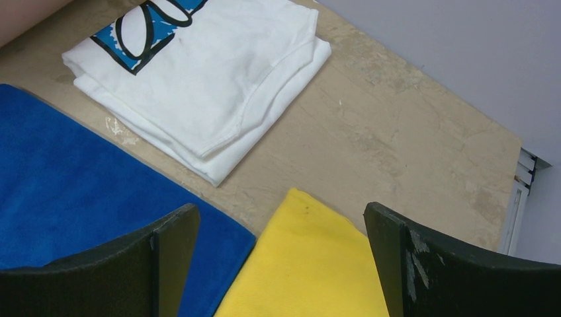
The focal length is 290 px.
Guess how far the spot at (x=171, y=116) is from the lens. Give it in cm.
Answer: It's 32 cm away.
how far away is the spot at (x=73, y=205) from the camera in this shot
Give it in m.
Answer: Estimated at 0.27 m.
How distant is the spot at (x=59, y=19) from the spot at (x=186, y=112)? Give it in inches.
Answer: Straight line: 8 in.
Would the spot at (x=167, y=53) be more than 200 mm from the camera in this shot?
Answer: yes
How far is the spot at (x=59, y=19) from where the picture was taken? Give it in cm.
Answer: The depth is 34 cm.
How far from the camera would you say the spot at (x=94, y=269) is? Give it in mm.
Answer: Depth: 67 mm.
